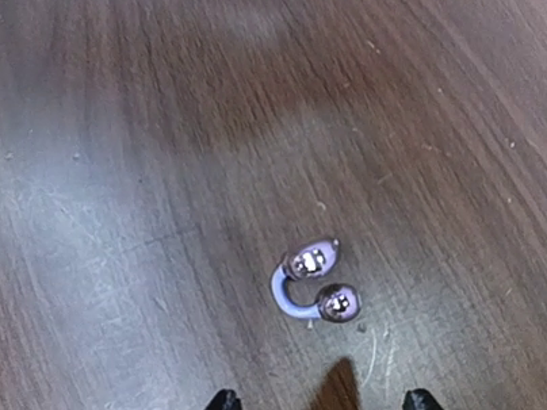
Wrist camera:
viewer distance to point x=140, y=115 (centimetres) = 16.9
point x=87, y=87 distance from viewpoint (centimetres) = 17.4
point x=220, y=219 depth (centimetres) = 15.8
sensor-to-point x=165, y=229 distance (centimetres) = 15.8
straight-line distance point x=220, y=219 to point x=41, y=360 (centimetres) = 8.5
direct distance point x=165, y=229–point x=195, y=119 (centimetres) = 4.2
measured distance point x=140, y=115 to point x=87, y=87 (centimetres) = 2.9
